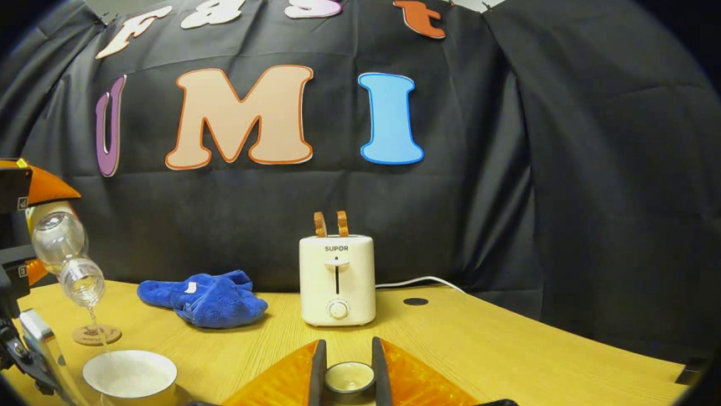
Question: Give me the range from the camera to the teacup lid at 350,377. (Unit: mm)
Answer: 99 millimeters

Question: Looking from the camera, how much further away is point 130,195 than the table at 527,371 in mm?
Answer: 331 millimeters

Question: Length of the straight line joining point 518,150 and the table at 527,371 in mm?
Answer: 625 millimeters

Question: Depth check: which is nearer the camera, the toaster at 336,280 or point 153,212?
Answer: the toaster at 336,280

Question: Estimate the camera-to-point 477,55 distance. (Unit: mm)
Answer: 748 millimeters

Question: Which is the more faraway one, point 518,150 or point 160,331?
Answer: point 518,150

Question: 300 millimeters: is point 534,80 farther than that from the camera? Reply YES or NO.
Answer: YES

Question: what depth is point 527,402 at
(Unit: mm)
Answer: 148 millimeters

